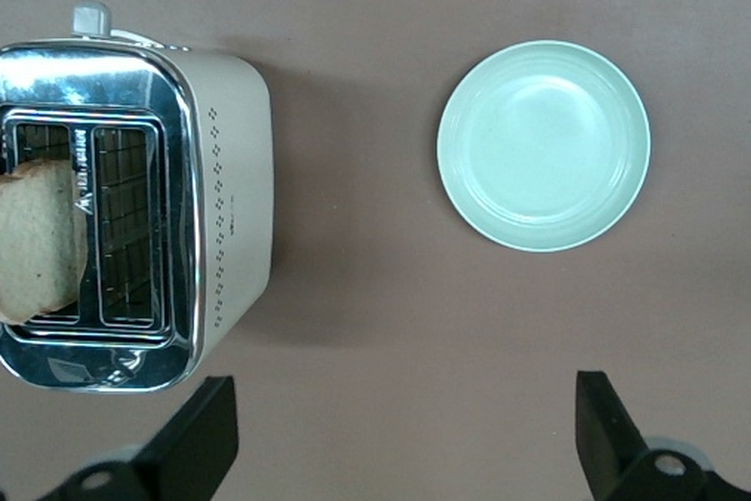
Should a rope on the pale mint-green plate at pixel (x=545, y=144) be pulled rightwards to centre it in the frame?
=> no
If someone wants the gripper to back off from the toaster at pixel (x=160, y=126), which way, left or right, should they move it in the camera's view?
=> right
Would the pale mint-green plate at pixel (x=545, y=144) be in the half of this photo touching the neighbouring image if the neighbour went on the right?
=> yes
